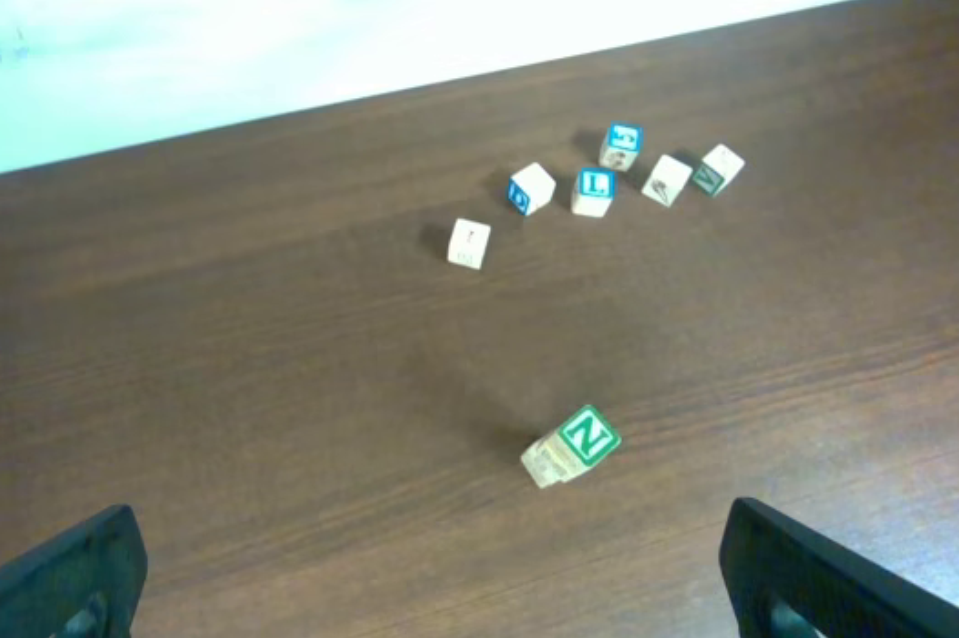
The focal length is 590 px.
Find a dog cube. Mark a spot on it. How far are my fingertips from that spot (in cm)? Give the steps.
Where the fingertips would meet: pixel (431, 535), depth: about 9.5 cm
Dog cube: pixel (531, 185), depth: about 54.1 cm
Forward = object depth - fingertip depth = 54.1 - 9.5 = 44.6 cm
Right of the fingertips: about 8.7 cm
Down from the fingertips: about -16.2 cm
Total distance = sqrt(forward^2 + right^2 + down^2) = sqrt(44.6^2 + 8.7^2 + (-16.2)^2) = 48.2 cm
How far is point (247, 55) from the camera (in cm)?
52.9
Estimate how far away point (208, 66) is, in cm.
52.7
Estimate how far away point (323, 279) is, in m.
0.531
